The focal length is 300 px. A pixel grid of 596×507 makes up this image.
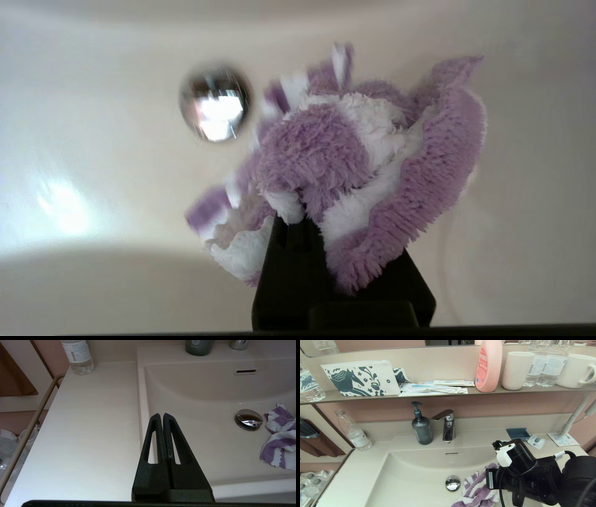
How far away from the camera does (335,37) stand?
21.8 cm

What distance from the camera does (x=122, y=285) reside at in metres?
0.31

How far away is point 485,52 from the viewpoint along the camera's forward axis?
0.19 metres

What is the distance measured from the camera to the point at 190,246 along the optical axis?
27.5cm
